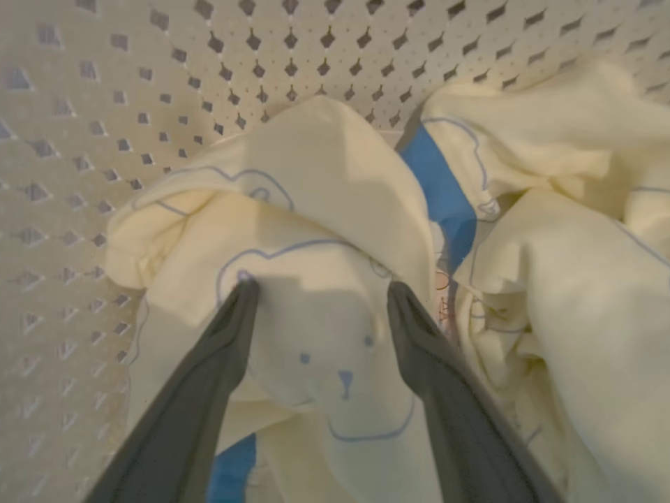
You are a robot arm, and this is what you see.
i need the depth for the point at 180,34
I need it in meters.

About 0.101 m from the camera.

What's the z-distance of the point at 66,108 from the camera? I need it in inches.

Looks like 4.2 in.

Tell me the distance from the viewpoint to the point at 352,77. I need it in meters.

0.124 m or so.

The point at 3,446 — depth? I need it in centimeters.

11.8 cm from the camera.

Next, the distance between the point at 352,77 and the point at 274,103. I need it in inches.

Looks like 1.3 in.

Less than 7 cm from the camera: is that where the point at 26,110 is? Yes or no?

No.

